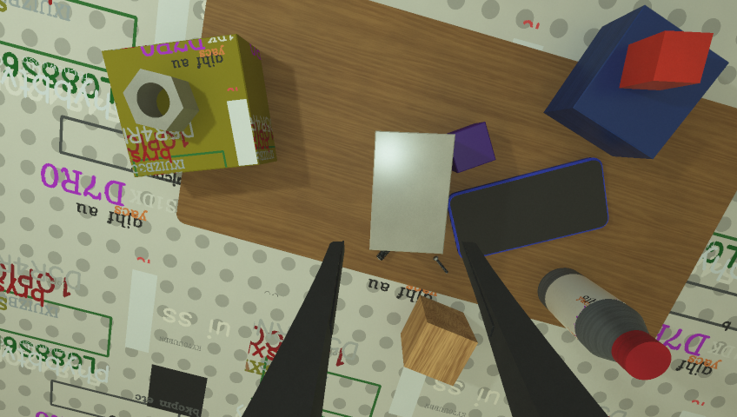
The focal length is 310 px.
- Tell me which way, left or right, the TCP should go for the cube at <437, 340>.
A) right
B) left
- A) right
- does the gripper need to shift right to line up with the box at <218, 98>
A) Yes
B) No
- B) No
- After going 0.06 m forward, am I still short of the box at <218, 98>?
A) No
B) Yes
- B) Yes
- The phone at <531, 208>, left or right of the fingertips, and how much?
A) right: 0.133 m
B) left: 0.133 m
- A) right: 0.133 m
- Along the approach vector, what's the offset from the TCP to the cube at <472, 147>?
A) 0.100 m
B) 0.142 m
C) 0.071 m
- B) 0.142 m
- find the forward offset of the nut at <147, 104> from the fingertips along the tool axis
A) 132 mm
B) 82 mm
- A) 132 mm
